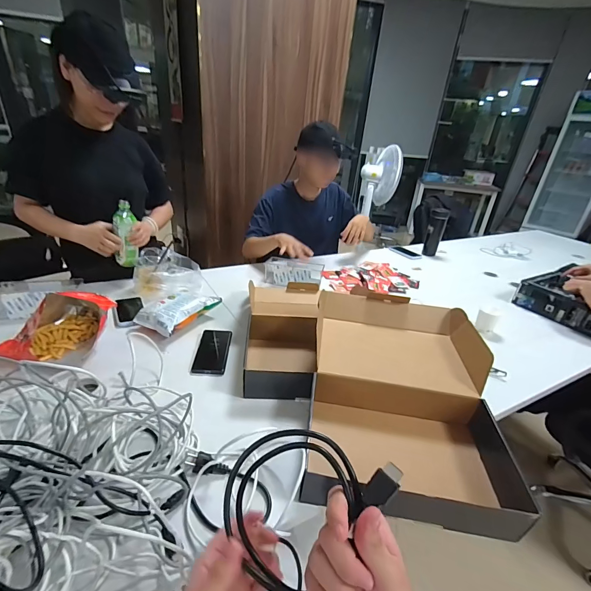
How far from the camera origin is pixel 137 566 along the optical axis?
0.41 meters

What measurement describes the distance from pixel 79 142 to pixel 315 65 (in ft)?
4.73

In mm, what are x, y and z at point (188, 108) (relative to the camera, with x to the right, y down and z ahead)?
(-608, -1038, 2009)

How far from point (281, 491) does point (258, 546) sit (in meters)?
0.23

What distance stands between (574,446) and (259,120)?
205.8 cm

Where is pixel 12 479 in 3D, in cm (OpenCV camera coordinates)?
(-37.6, 24.5, 42.1)

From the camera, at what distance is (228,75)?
180.9cm

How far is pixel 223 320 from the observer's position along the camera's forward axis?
1.00 metres

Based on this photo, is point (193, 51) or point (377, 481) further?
point (193, 51)

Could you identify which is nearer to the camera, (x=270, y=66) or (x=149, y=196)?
(x=149, y=196)

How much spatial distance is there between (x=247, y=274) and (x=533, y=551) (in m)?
1.46

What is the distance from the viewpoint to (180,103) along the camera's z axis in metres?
2.03

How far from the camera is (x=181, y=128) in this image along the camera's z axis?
6.999 feet

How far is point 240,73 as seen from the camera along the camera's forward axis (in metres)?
1.83

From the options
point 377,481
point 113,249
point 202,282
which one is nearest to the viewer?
point 377,481

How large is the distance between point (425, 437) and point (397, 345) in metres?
0.23

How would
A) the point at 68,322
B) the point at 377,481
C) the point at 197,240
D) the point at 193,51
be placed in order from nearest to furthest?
the point at 377,481
the point at 68,322
the point at 193,51
the point at 197,240

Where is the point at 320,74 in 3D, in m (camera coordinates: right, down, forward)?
(0.136, -1.228, 2.042)

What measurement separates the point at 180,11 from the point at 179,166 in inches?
30.20

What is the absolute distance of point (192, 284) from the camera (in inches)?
45.63

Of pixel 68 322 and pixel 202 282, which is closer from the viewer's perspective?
pixel 68 322

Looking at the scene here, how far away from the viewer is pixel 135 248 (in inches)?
42.81

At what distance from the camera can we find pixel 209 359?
31.66 inches
